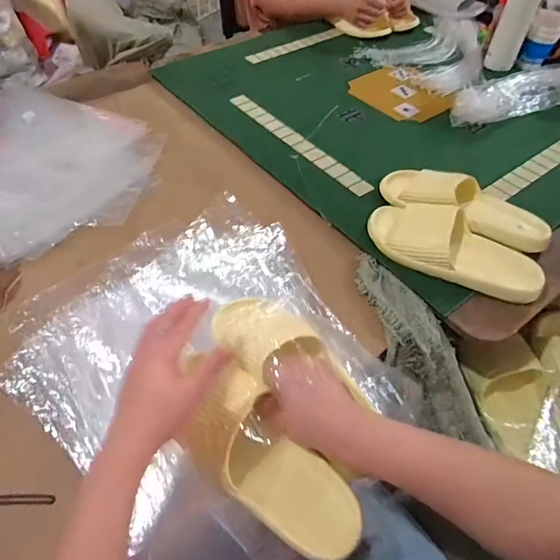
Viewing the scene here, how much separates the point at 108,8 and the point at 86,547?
1.270 m

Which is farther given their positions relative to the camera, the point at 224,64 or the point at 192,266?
the point at 224,64

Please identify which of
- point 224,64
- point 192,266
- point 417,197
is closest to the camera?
point 192,266

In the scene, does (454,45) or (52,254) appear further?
(454,45)

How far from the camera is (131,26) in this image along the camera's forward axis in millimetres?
1109

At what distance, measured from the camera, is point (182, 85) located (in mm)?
1031

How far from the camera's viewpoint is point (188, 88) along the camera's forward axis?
102.2cm

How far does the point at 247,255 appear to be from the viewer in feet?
2.045

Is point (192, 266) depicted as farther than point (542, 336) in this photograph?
No

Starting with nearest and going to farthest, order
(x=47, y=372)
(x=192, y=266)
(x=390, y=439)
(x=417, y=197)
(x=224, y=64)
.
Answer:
(x=390, y=439)
(x=47, y=372)
(x=192, y=266)
(x=417, y=197)
(x=224, y=64)

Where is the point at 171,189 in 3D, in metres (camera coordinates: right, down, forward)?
(-0.187, -0.158, 0.710)

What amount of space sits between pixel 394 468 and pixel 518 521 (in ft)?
0.324

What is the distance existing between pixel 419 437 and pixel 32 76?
267.3cm

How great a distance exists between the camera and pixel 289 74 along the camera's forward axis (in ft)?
3.282

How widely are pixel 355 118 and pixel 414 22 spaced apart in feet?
1.613

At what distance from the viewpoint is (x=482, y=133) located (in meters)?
0.903

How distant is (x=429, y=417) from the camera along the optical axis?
63.2 centimetres

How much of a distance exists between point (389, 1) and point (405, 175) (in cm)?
73.7

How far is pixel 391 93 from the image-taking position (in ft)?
3.235

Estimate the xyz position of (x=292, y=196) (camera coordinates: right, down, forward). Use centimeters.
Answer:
(1.7, -14.7, 73.0)

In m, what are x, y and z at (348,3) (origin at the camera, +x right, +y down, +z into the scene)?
(0.178, -0.743, 1.100)

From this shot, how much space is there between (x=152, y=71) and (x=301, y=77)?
15.14 inches

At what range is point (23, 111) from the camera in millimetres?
855
